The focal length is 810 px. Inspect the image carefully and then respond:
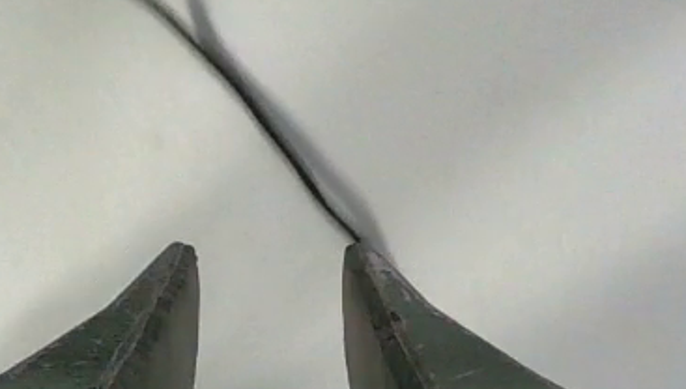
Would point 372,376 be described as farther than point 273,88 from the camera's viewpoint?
No

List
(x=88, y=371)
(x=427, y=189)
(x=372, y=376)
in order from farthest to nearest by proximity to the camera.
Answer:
(x=427, y=189) > (x=372, y=376) > (x=88, y=371)

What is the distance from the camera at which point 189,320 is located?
0.144 m

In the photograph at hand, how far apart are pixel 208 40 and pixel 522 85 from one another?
9.8 cm

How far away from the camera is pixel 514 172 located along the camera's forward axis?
0.253 meters

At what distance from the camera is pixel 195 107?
26.1 cm

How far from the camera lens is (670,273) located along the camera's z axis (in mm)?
255

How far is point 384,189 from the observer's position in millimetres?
260

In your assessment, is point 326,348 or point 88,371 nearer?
point 88,371

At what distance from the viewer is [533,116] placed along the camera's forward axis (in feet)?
0.812

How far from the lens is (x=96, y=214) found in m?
0.276

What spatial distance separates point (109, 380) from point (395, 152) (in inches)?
7.07

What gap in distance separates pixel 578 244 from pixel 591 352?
0.119ft

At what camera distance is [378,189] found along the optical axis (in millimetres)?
260

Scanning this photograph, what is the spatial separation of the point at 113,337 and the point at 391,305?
37 millimetres

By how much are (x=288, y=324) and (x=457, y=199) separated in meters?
0.072

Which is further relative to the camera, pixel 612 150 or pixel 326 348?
pixel 326 348

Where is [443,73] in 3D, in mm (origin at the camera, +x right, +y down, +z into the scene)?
(30, -37, 247)

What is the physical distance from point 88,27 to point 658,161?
0.183 m

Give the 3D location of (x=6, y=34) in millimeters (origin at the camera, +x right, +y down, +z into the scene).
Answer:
(-115, -54, 263)

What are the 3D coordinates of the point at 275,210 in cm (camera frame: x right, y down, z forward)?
(-2.3, 0.5, 26.7)

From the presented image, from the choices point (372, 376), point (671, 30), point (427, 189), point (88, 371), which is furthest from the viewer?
point (427, 189)

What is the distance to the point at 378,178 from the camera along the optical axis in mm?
259
